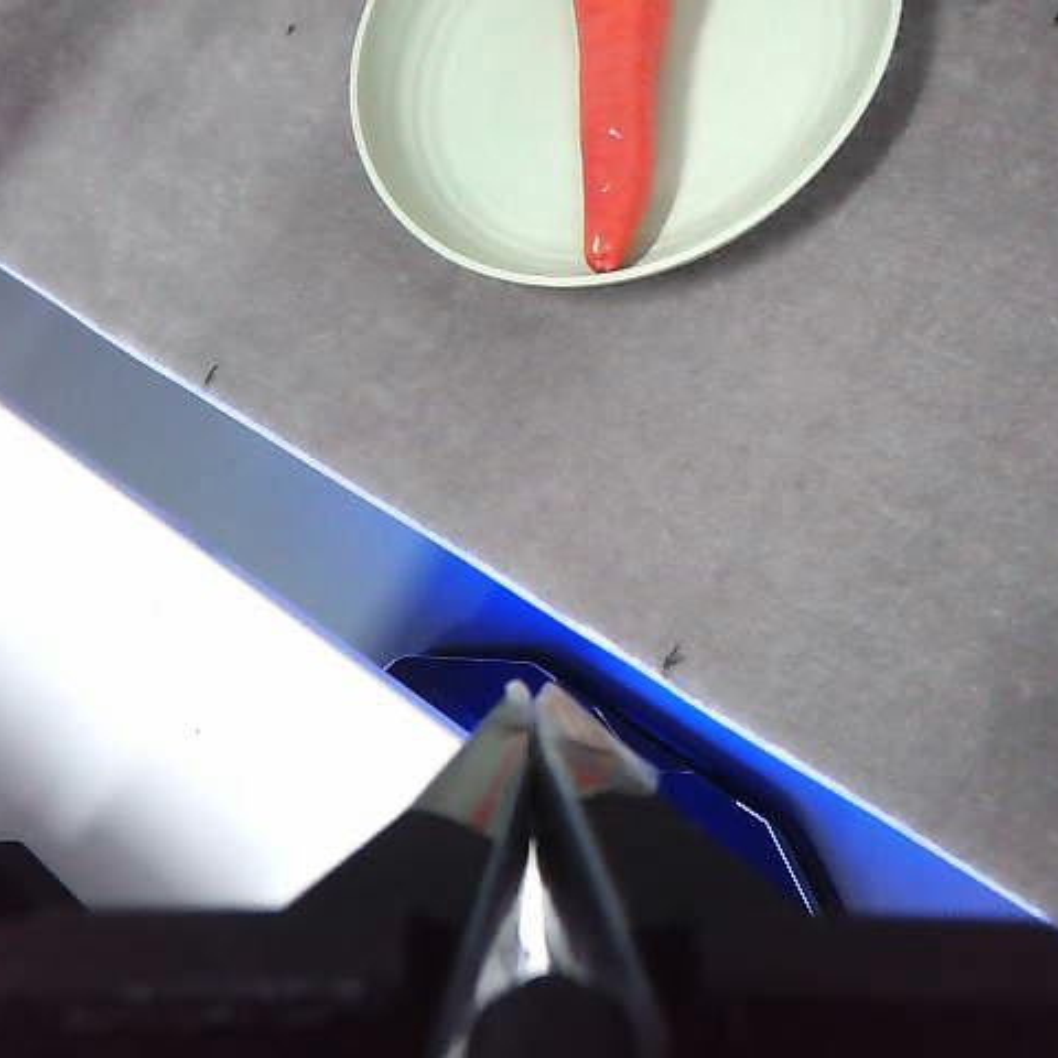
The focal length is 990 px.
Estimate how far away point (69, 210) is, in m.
0.445
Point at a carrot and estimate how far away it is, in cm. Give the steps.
Position in the image: (629, 82)
Endpoints: (580, 136), (655, 136)
Apparent size = 655 − 580 = 75 px
Real size ≈ 2.6 cm
Distance from the camera = focal length × real size / apparent size = 990 × 2.6 / 75 = 34.3 cm
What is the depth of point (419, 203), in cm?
38.2
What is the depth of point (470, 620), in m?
1.112
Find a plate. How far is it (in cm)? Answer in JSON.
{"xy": [461, 82], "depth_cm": 39.8}
